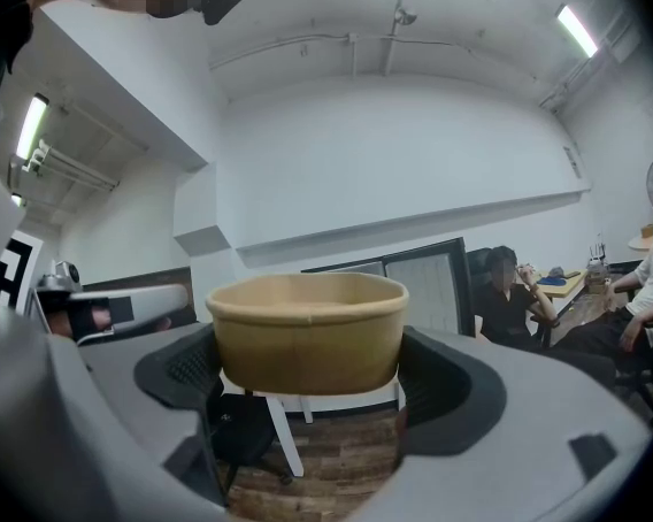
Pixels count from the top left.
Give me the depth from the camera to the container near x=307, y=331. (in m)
0.056 metres
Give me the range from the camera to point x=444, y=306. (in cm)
48.6 centimetres
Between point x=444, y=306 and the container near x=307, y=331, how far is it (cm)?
58.1 centimetres
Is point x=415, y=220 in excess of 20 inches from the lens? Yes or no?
yes
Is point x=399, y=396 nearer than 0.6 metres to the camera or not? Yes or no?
no
